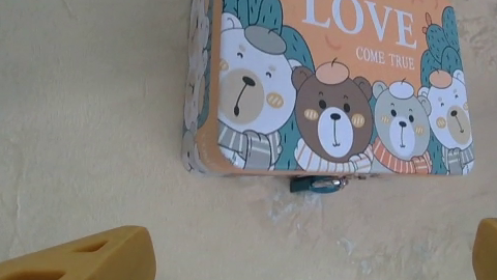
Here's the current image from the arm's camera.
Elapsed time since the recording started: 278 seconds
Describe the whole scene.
A box printed with cartoon bears in hats and scarves lies on a pale, slightly worn surface. A small teal item with a shiny metal part is at its lower edge. Yellow gripper fingers show at the lower left and right edges of the view.
How far off are the gripper fingertips from the tiny teal padlock near (316, 184) (m)?
0.16 m
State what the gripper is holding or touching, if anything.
Nothing; the gripper is empty.
would 0.27 m of forward travel leave the gripper short of the LOVE picture box near (331, 58)
Answer yes or no.
No
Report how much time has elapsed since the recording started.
278 seconds
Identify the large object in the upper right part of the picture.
It is a box decorated with cartoon bears and the words "LOVE COME TRUE".
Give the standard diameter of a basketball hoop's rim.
18 inches (about 46 cm)
